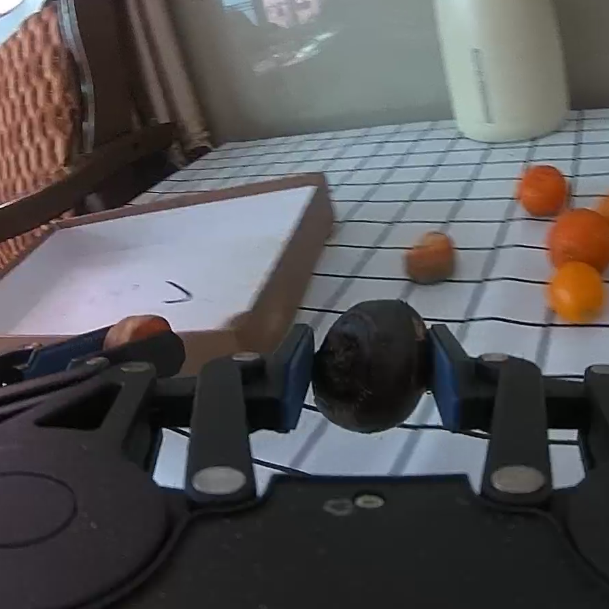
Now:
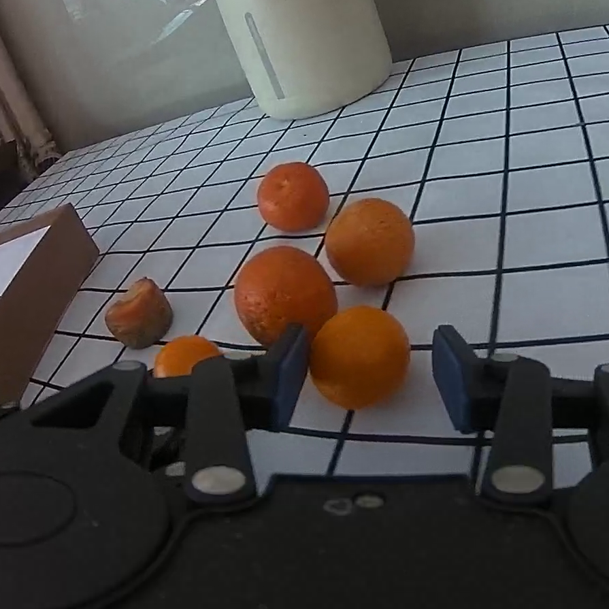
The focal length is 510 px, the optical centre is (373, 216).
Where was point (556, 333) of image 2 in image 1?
out of view
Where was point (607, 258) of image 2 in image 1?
out of view
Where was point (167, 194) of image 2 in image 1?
[389, 184]
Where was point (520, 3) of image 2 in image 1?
out of view
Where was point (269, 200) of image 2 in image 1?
[530, 189]
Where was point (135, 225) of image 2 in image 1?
[364, 203]
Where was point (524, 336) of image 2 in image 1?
out of view
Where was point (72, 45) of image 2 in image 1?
[251, 45]
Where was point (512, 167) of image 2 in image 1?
out of view
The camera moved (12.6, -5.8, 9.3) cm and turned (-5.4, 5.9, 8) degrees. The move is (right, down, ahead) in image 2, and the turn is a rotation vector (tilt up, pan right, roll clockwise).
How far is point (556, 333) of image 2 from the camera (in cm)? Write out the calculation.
In image 1: out of view, so can't triangulate
Depth by eye ≈ 17.0 cm
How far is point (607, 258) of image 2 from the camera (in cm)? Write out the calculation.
In image 1: out of view, so can't triangulate
Depth by eye ≈ 19.1 cm
